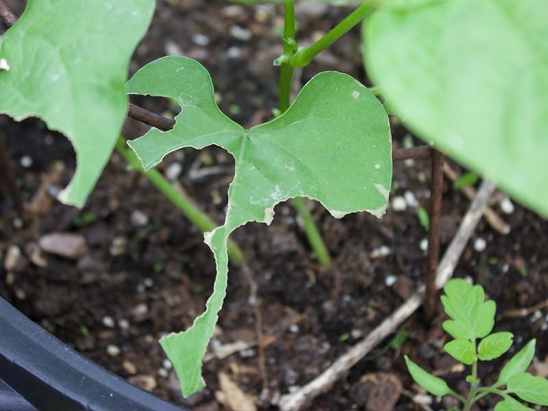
The chewed green leaf at (270, 166) is approximately 0.074 metres in width.
The span of the green plant stem at (177, 198) from edge to edge is 0.005 metres.
The direct distance between the chewed green leaf at (270, 166) and the rusty metal stake at (433, 233) works out to 0.073 metres.
The green plant stem at (177, 198) lies at roughly 0.408 metres from the camera.
